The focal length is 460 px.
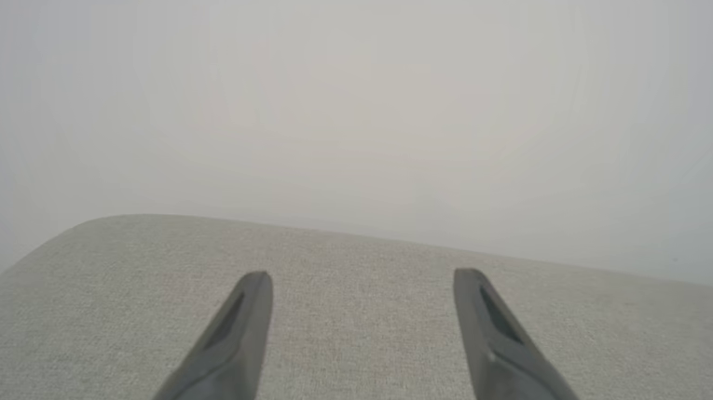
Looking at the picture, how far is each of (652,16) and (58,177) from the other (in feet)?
2.956

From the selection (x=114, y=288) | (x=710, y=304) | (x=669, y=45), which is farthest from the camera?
(x=669, y=45)

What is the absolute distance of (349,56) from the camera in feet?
2.134

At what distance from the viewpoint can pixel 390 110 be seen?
26.59 inches

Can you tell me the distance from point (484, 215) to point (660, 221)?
29.1cm

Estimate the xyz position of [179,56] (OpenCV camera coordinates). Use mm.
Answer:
(-244, -199, 658)

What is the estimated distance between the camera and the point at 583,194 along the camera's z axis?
71.1 cm

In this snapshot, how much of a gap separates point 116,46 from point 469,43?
0.487 m

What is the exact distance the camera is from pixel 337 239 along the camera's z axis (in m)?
0.518

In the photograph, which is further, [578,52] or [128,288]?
[578,52]

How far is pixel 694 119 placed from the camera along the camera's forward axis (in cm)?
66.3

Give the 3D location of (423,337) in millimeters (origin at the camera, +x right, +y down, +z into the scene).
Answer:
(52, 106, 345)

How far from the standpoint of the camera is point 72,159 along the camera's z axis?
2.354 feet

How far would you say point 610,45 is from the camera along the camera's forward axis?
632 millimetres

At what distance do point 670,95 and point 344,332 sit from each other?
2.012ft

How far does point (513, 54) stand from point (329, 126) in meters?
0.275

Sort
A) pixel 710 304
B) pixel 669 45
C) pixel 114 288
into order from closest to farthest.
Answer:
pixel 114 288, pixel 710 304, pixel 669 45

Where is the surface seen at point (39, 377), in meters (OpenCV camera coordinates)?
(-0.201, 0.113, 0.283)

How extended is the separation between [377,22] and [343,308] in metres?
0.420

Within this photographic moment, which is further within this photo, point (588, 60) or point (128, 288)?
point (588, 60)

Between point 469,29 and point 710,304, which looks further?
point 469,29

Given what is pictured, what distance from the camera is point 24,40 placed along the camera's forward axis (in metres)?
0.656

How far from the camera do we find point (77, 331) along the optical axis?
0.326 m
